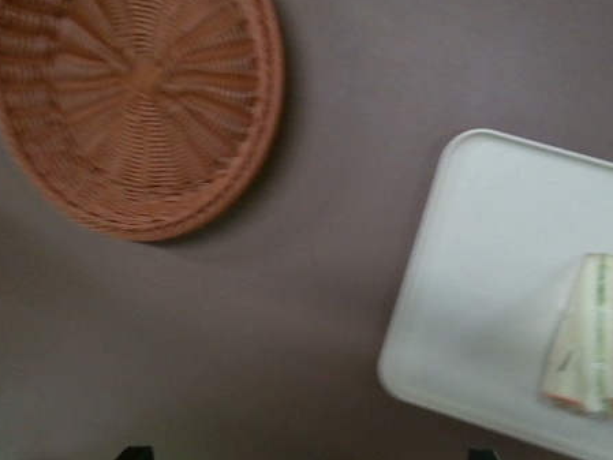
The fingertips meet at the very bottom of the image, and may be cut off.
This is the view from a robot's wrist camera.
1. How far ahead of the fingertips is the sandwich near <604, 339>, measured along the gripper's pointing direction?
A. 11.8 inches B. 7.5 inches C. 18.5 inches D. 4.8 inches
A
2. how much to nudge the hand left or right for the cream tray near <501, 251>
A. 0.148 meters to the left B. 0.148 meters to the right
B
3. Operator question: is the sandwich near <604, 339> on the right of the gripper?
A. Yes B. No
A
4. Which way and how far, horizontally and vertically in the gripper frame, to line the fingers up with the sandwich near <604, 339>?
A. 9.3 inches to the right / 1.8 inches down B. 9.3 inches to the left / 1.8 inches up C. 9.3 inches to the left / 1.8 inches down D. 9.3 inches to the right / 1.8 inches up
A
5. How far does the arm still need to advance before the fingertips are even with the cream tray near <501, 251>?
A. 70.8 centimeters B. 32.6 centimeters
B
